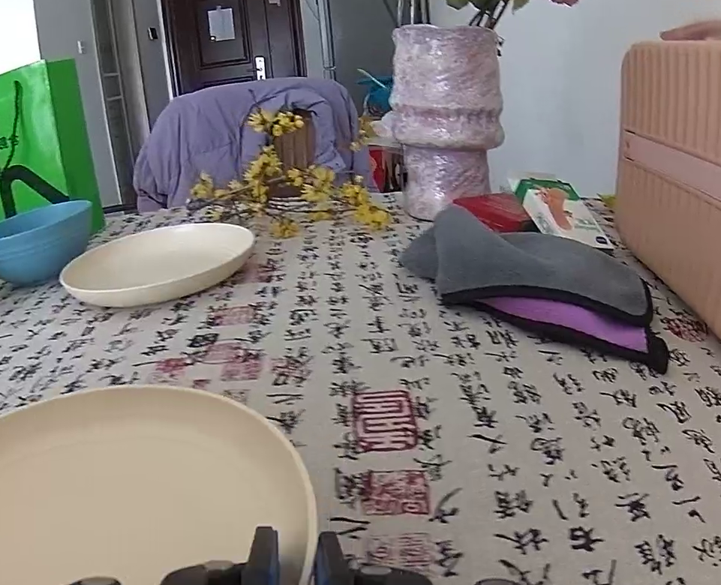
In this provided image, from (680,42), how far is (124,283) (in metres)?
0.57

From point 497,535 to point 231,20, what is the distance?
504.4cm

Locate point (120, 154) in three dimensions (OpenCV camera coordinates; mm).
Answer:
(-1634, -1036, 3609)

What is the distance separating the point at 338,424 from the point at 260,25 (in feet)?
16.10

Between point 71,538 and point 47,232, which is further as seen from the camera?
point 47,232

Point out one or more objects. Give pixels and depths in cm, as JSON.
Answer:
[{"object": "cream plate", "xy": [83, 493], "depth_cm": 18.2}, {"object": "grey cloth", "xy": [533, 276], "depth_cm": 38.8}]

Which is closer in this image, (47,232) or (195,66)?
(47,232)

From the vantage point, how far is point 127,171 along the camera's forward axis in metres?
3.74

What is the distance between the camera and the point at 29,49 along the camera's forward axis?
238.5cm

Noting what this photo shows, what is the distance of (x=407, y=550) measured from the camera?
0.21 m

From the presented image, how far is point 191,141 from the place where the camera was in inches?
50.76

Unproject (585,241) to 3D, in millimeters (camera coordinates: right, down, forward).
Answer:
(224, -59, 528)

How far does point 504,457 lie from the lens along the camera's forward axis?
27.0cm

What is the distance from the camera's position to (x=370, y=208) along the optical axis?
2.017ft

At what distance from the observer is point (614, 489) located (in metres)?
0.24

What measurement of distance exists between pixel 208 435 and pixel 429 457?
124 mm

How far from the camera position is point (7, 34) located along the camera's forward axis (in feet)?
7.65
